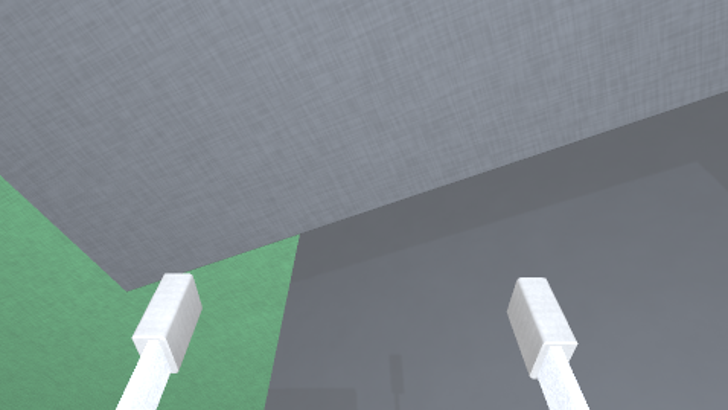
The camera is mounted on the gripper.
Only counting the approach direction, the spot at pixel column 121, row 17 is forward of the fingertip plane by 0.220 m.
